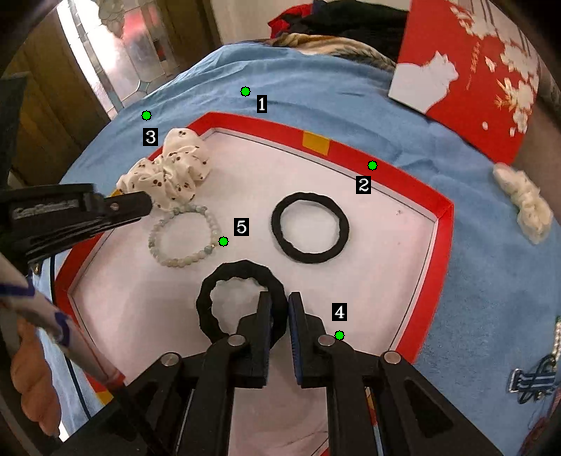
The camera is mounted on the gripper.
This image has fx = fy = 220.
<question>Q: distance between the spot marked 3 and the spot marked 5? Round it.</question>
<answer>Around 33 centimetres</answer>
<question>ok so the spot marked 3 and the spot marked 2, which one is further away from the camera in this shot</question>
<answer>The spot marked 3</answer>
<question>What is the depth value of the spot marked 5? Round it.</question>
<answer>Around 15 centimetres</answer>
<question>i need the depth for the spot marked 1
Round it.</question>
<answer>Around 28 centimetres</answer>
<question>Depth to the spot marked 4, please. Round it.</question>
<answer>Around 11 centimetres</answer>
